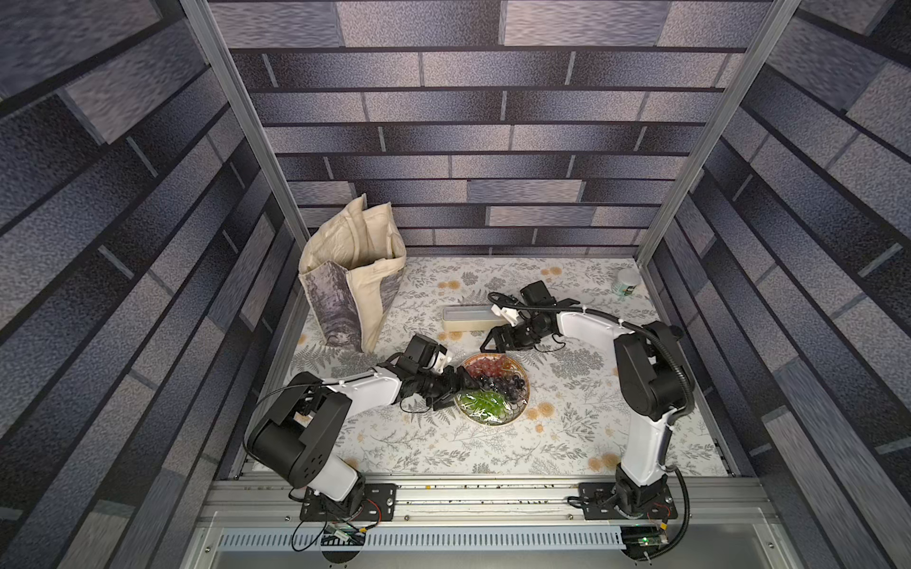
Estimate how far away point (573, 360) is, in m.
0.980
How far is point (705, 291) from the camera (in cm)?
95.1
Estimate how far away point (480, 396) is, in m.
0.882
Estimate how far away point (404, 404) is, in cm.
90.1
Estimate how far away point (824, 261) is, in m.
0.635
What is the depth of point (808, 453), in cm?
67.2
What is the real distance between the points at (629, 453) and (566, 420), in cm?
24.1
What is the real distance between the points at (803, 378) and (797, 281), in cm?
19.2
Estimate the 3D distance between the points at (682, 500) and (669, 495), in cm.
3.2
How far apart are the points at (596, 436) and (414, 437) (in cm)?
44.8
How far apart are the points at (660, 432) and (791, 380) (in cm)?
37.6
